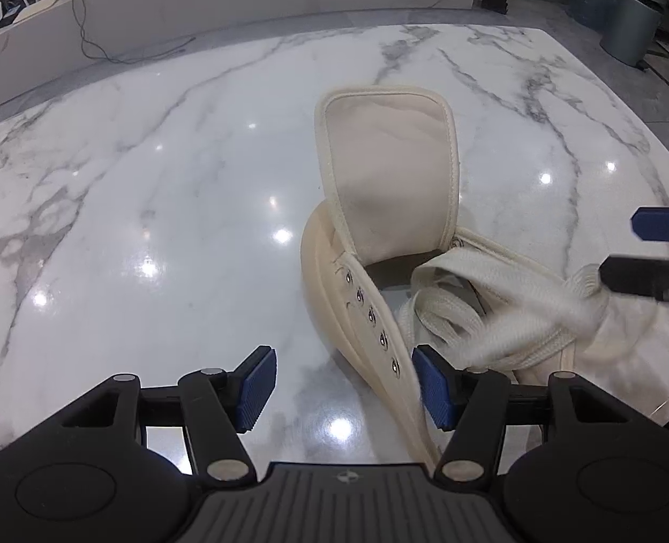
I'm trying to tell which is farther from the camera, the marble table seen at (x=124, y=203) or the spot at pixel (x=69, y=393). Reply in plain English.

Of the two, the marble table seen at (x=124, y=203) and the spot at pixel (x=69, y=393), the farther is the marble table seen at (x=124, y=203).

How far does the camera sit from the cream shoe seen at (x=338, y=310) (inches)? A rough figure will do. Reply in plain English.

In camera coordinates, the cream shoe seen at (x=338, y=310) has a depth of 9 in.

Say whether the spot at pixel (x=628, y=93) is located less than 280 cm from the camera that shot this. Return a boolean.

true

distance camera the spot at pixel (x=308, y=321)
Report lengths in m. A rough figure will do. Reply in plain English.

The spot at pixel (x=308, y=321) is at a depth of 0.27 m.

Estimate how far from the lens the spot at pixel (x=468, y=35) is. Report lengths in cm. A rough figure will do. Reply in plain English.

The distance from the camera to the spot at pixel (x=468, y=35) is 50 cm.

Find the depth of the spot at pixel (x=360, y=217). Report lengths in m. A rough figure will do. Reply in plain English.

The range from the camera to the spot at pixel (x=360, y=217) is 0.21 m.

